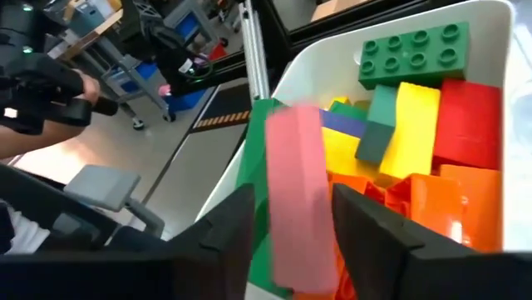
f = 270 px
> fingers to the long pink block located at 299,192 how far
4 millimeters.
